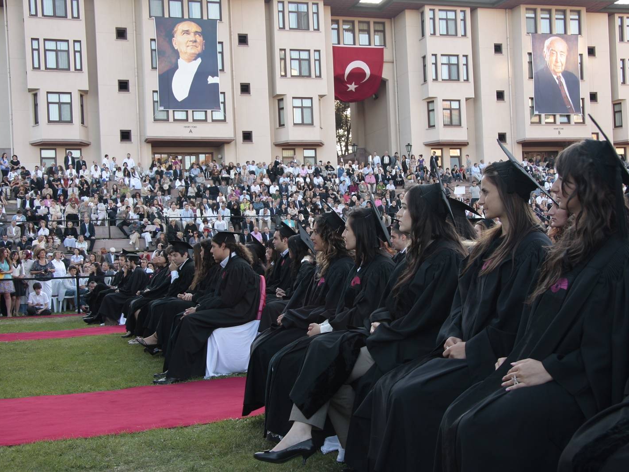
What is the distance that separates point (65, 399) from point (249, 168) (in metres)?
28.3

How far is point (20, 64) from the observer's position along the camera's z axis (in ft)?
122

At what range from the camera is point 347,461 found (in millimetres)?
5213

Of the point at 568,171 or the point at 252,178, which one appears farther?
the point at 252,178

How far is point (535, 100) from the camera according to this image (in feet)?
143

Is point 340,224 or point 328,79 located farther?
point 328,79

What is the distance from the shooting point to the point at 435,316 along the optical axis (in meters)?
5.39

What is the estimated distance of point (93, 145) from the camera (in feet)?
126

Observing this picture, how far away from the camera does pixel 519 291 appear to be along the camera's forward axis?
14.6 feet

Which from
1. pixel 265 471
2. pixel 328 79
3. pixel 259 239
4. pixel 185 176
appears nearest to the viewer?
pixel 265 471

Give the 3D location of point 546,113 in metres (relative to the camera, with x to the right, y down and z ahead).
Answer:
(15.32, -8.07, 44.22)

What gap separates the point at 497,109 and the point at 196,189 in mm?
23110

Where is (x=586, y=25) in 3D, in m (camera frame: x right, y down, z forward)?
(18.89, -14.60, 46.35)

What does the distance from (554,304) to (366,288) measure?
2.77 m

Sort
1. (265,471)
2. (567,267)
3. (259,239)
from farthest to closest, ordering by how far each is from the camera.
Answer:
(259,239), (265,471), (567,267)

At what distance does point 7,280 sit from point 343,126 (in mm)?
43992

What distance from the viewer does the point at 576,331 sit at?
3729 mm

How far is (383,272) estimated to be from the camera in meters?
6.58

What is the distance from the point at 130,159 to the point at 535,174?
21.4 meters

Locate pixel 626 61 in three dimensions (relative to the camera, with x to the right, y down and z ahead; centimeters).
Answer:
(2223, -1246, 4764)

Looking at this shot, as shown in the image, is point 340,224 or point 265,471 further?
point 340,224

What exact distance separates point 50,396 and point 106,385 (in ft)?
2.70

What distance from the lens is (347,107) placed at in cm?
6020
